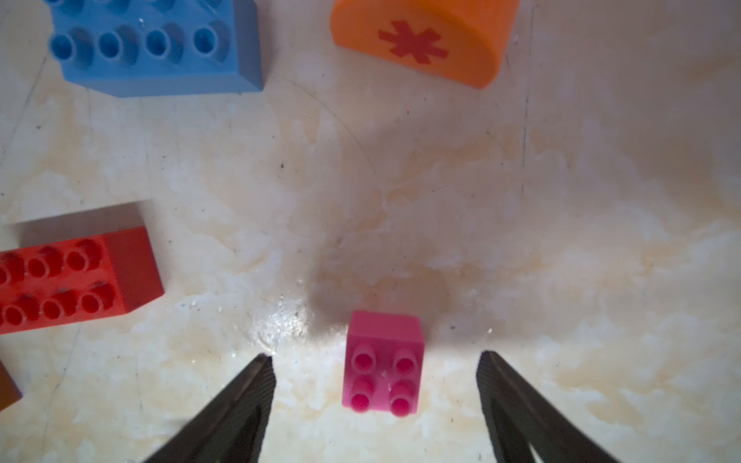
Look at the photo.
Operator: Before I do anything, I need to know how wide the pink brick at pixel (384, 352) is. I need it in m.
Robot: 0.031 m
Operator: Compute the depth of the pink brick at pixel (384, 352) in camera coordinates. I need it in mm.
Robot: 108 mm
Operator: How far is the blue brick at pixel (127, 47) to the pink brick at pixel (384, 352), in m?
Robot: 0.144 m
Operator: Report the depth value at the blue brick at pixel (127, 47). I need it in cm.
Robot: 9.3 cm
